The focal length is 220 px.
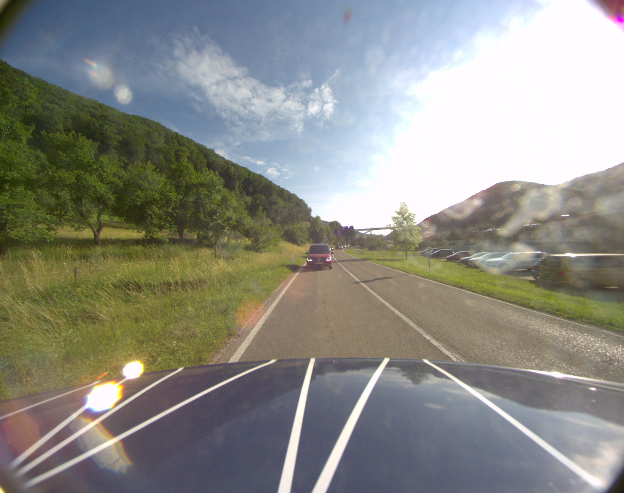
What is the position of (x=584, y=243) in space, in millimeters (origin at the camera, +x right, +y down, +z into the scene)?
(37846, -689, 30559)

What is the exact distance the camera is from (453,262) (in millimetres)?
31286

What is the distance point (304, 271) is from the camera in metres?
15.1

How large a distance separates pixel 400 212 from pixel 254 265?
74.1 feet

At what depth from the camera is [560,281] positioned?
11.9 metres

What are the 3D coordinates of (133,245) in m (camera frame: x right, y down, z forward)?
(-13.30, -0.23, 16.22)

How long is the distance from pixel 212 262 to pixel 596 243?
38.9 meters

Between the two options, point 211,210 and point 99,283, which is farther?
point 211,210

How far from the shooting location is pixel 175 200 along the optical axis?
17.5 m

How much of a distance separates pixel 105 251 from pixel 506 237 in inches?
2441

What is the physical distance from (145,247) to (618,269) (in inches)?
1143

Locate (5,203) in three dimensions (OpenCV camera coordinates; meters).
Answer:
(-12.90, -1.92, 9.20)

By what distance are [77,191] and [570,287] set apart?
27.6 metres

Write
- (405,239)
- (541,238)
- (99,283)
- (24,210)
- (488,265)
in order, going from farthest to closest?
1. (541,238)
2. (405,239)
3. (488,265)
4. (24,210)
5. (99,283)

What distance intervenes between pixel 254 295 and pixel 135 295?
4035 mm

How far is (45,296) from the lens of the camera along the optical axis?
557cm

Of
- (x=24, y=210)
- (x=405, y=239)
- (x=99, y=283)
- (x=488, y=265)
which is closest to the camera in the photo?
(x=99, y=283)

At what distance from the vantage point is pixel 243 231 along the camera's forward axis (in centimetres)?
2543

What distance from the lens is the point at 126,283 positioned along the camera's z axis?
7.44 m

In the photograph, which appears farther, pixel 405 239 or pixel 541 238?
pixel 541 238

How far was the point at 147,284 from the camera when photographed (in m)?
7.63

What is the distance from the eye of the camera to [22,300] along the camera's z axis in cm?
523

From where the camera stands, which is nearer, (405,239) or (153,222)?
(153,222)
